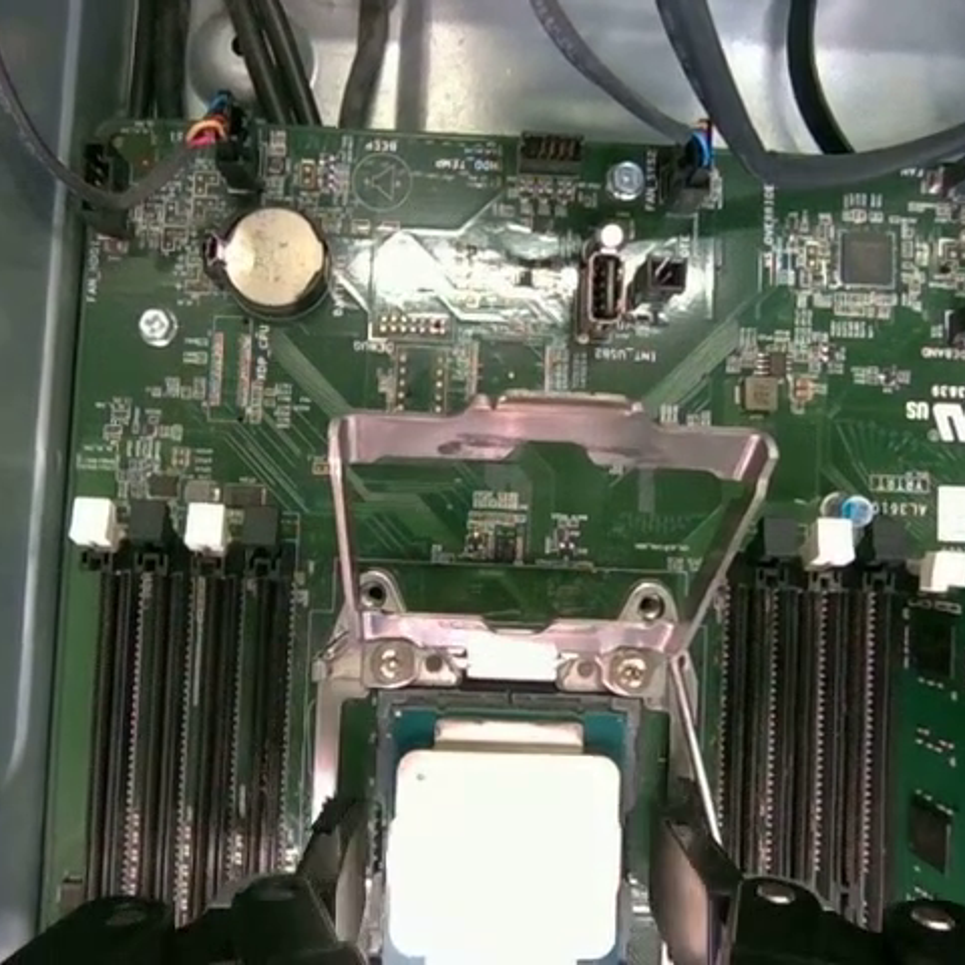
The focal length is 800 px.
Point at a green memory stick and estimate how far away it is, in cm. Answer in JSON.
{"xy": [947, 764], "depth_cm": 14.1}
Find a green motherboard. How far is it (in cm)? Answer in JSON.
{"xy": [427, 342], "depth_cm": 16.3}
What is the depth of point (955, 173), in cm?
16.4
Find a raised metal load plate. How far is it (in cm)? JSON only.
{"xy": [545, 431], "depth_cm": 16.3}
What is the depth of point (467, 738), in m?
0.15
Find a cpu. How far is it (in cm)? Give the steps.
Pixel: (505, 833)
Opposite edges: (384, 857), (620, 857)
Size in the image = 620 - 384 = 236 px
Physical size: about 4.5 cm
Distance = focal length * physical size / size in the image = 800 * 4.5 / 236 = 15.3 cm
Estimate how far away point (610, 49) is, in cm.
18.1
